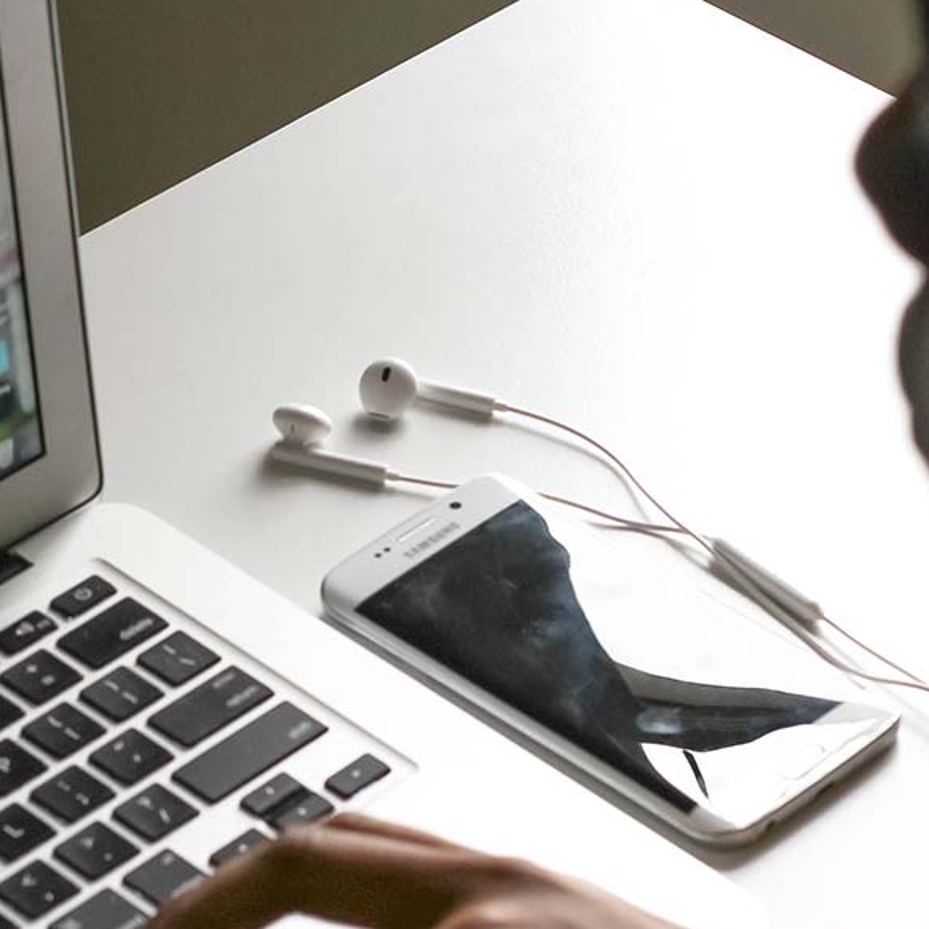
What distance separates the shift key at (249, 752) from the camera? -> Relative to the camera, the shift key at (249, 752) sits at a depth of 0.935 m.
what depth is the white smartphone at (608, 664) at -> The white smartphone at (608, 664) sits 0.971 m from the camera.
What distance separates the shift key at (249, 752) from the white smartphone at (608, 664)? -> The vector from the shift key at (249, 752) to the white smartphone at (608, 664) has a length of 0.097 m.
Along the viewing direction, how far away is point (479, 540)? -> Point (479, 540) appears at a camera distance of 1.006 m.
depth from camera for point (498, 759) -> Along the camera's viewing axis, point (498, 759) is 0.943 m out.
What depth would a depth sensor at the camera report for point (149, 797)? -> The depth of point (149, 797) is 0.922 m.
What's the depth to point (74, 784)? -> As far as I can tell, point (74, 784) is 0.924 m from the camera.
